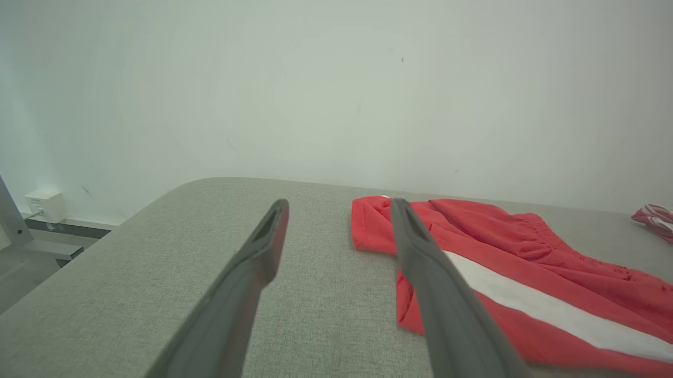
Which has the lower depth value, the spot at (435, 20) or the spot at (142, 128)? Answer in a sentence.
=> Between the spot at (435, 20) and the spot at (142, 128), the lens is nearest to the spot at (435, 20).
I'd like the distance from the camera to the spot at (242, 88). Answer in a sentence.
=> The range from the camera to the spot at (242, 88) is 23.3 inches.
Can you measure the spot at (335, 343) to the spot at (242, 88)? Answer in a sentence.
=> Measured in 3D, the distance from the spot at (335, 343) to the spot at (242, 88) is 23.0 inches.
How far back from the lens is the spot at (548, 346)? Answer in a sentence.
=> The distance between the lens and the spot at (548, 346) is 7.6 inches.
Depth reading at the spot at (335, 343)? Answer in a sentence.
=> The depth at the spot at (335, 343) is 8.4 inches.
Give me the range from the camera to the spot at (140, 360). Answer in a sentence.
=> Seen from the camera, the spot at (140, 360) lies at a depth of 7.4 inches.
